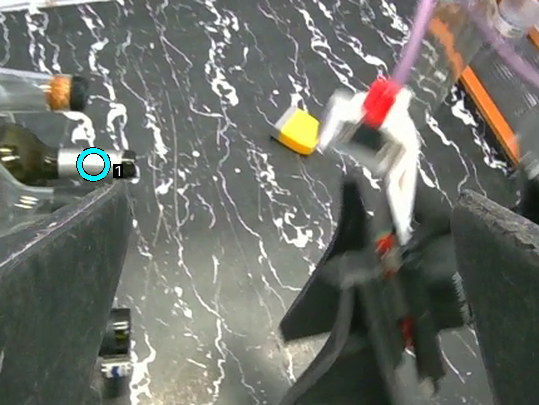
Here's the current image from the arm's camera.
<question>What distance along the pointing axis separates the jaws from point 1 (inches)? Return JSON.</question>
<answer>{"estimate_in": 8.4}</answer>
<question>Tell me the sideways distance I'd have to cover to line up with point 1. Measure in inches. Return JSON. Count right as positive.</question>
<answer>{"right_in": -7.3}</answer>
